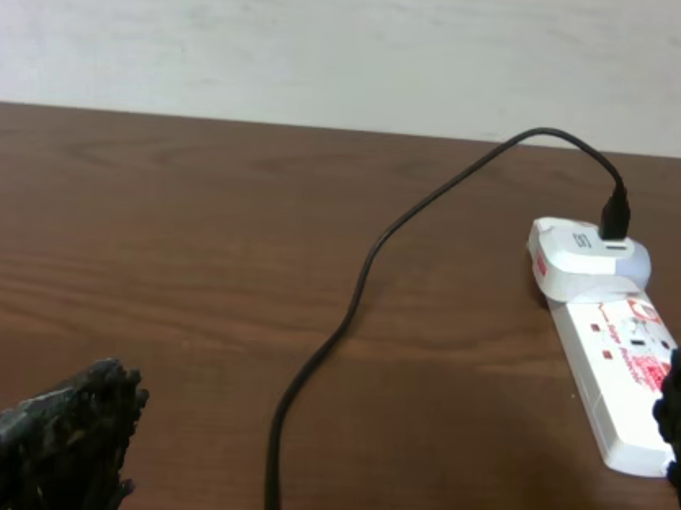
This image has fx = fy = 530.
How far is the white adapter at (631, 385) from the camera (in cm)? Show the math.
Physical size ≈ 15.6 cm
Edge pixels: (577, 221), (661, 474)
Apparent size = √((661 − 577)² + (474 − 221)²) = 267 px
Distance = focal length × physical size ÷ apparent size = 530 × 15.6 ÷ 267 = 31.0 cm
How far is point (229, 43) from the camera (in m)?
0.570
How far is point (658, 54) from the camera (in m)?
0.563
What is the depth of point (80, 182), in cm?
47.5
